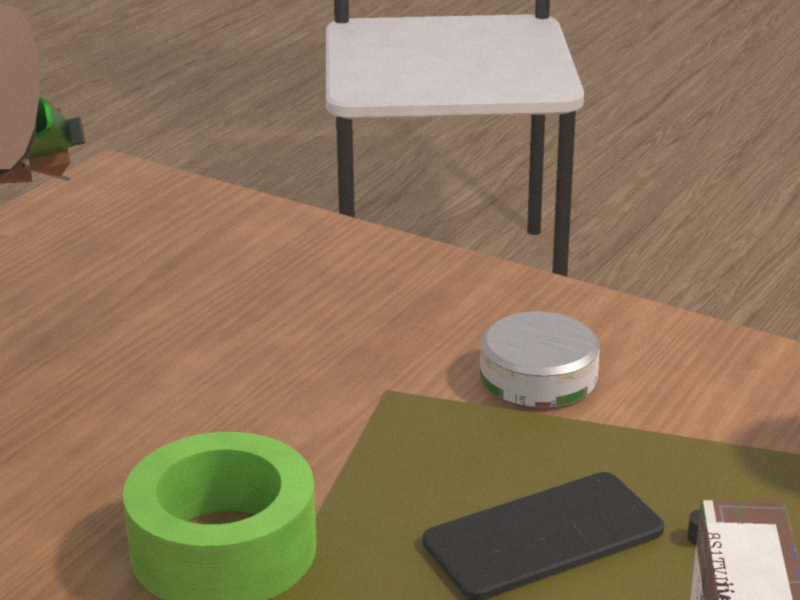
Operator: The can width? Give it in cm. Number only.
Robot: 8.3
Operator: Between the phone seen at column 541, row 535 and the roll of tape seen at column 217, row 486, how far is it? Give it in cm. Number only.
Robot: 20.7
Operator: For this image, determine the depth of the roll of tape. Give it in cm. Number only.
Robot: 100.9
